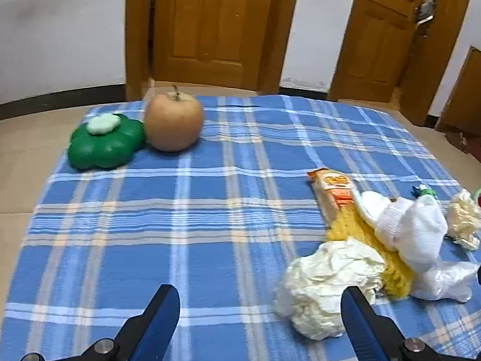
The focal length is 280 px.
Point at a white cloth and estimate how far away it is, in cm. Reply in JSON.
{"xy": [408, 228], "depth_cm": 16.7}
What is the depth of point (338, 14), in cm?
134.8
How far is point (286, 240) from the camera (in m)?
0.224
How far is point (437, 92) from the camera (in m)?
1.847
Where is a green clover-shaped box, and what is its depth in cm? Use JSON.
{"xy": [104, 142], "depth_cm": 24.6}
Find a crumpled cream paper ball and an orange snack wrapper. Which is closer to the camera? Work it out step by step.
Crumpled cream paper ball: pixel (326, 288), depth ≈ 14.9 cm
Orange snack wrapper: pixel (333, 187), depth ≈ 25.2 cm
Comparison: 14.9 < 25.2
Closer: crumpled cream paper ball
